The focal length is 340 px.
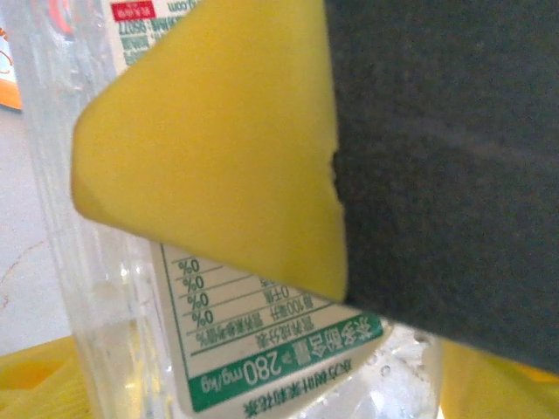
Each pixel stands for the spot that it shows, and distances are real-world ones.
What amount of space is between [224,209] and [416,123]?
0.071 feet

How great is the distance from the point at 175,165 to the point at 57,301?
21.8cm

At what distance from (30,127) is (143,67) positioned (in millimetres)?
248

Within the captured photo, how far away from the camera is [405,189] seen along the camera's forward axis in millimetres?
34

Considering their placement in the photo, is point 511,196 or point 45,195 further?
point 45,195

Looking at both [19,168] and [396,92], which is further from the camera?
[19,168]

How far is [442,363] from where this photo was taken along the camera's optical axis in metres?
0.085

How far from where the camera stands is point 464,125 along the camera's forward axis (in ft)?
0.116

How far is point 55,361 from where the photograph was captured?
71 millimetres

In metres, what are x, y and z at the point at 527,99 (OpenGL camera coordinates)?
(0.026, 0.011, -0.035)

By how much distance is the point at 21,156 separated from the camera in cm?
22.5

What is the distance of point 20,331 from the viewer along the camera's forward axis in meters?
0.190

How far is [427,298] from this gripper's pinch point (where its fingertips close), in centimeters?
6.7

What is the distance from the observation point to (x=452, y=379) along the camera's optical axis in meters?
0.081

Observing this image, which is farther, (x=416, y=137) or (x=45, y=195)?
(x=45, y=195)

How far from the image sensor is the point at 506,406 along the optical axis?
62 mm

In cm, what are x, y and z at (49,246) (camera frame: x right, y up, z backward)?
(-14.7, -2.4, -21.7)

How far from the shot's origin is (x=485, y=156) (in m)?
0.035

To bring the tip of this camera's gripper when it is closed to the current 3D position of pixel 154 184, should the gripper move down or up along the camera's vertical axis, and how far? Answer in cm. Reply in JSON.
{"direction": "up", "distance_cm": 3.8}

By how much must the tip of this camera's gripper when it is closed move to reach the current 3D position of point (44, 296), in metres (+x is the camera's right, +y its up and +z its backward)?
(-0.143, -0.018, -0.111)

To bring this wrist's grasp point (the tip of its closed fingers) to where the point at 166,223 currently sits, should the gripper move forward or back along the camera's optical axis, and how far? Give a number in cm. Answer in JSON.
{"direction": "back", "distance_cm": 5.4}

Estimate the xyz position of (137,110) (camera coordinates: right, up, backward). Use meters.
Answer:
(-0.018, 0.012, -0.043)
